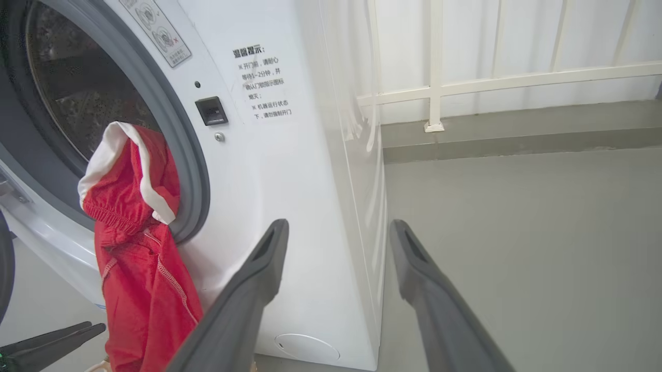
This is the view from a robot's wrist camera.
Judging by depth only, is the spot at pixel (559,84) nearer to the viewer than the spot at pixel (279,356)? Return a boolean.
False
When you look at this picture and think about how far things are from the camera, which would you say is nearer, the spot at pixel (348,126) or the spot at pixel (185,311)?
spot at pixel (348,126)
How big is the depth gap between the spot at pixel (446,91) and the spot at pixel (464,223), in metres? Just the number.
0.188
